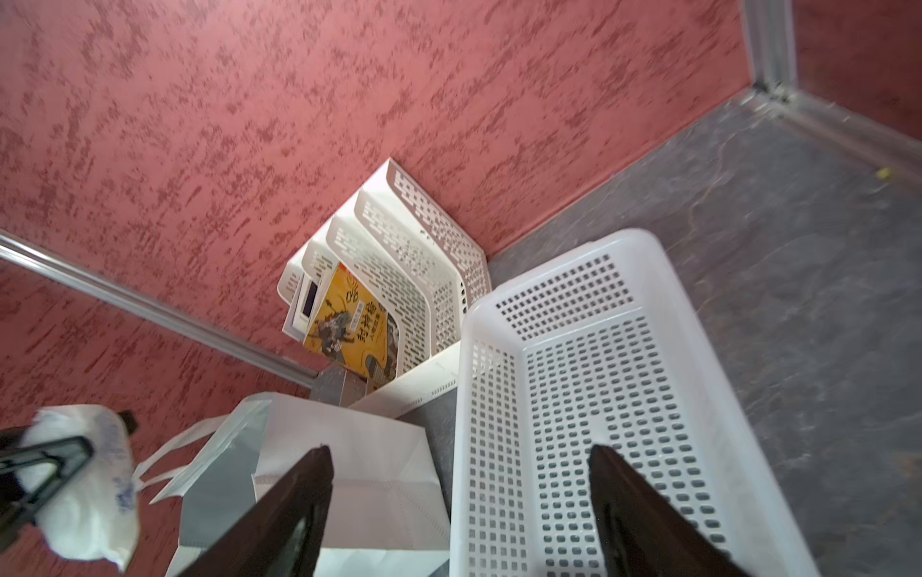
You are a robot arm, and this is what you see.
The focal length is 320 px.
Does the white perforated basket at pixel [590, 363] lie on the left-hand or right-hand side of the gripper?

Right, judging by the image.

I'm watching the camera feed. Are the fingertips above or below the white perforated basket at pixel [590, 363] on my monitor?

The fingertips appear below the white perforated basket at pixel [590, 363] in the image.

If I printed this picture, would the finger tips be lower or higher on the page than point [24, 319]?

The finger tips are lower in the picture.

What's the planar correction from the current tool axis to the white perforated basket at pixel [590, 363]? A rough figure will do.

The gripper should go 0.17 m to the right and 0.19 m down.

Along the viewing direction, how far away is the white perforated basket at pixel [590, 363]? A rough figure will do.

The depth is 0.42 m.

